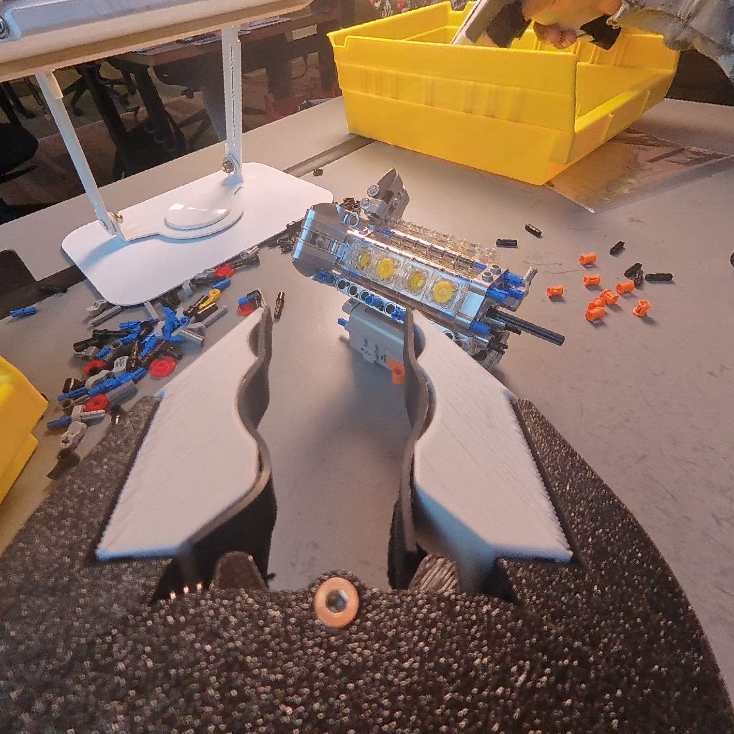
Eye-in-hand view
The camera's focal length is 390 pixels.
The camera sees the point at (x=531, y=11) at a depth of 37.7 centimeters.
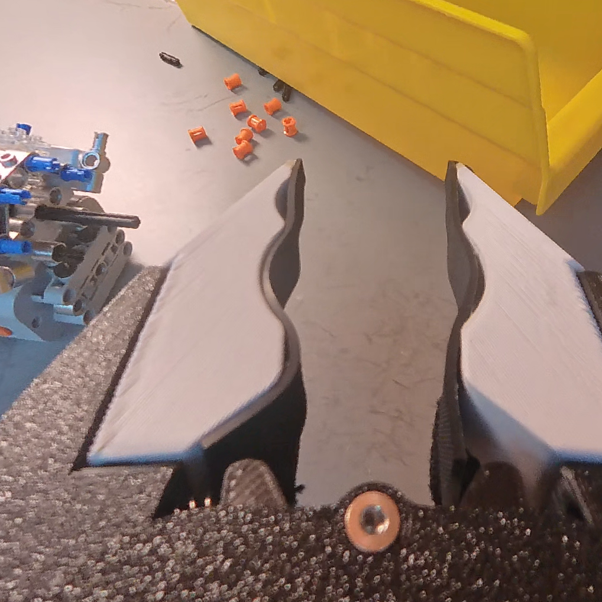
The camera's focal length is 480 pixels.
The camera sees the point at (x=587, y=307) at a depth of 7.9 centimeters.
